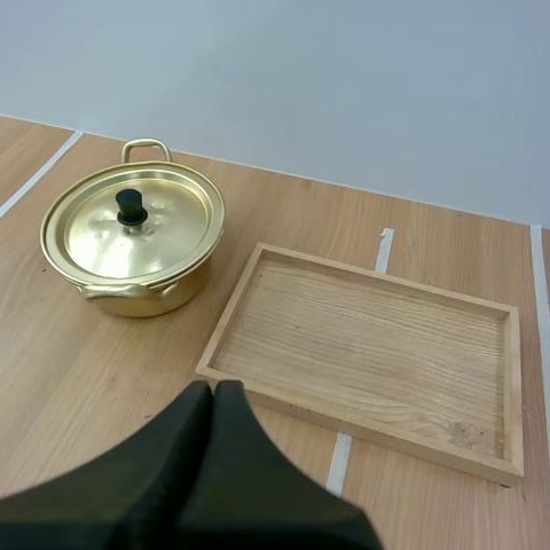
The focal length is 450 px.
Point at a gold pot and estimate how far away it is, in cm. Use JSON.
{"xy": [133, 234], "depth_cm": 40.1}
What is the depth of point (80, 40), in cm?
52.1
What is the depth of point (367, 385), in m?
0.382
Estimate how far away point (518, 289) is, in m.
0.459
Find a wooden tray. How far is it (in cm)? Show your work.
Pixel: (398, 363)
Edges: (226, 305), (520, 399)
Apparent span = sqrt((520 - 226)^2 + (399 - 305)^2) = 309 px
Actual span: about 26.0 cm
Distance from the camera = focal length * actual span / apparent span = 450 * 26.0 / 309 = 37.9 cm
